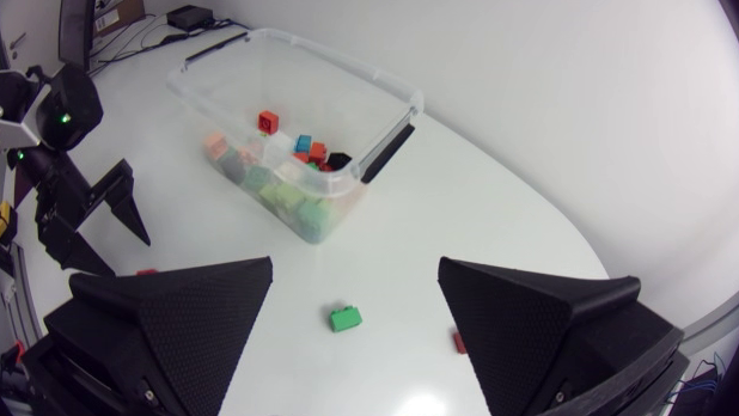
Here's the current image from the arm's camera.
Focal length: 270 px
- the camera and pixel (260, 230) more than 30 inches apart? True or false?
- false
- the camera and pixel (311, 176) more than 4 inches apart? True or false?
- true
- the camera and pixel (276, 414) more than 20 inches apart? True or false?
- false
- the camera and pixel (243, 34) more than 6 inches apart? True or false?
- true
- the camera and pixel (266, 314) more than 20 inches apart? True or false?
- false
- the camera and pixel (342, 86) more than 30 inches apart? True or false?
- false
